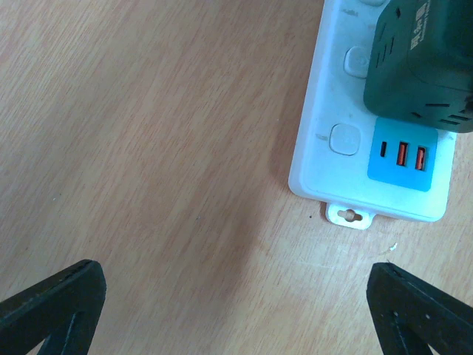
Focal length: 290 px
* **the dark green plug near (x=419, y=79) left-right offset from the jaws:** Right: 7 centimetres
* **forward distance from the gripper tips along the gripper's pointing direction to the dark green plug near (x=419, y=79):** 4 centimetres
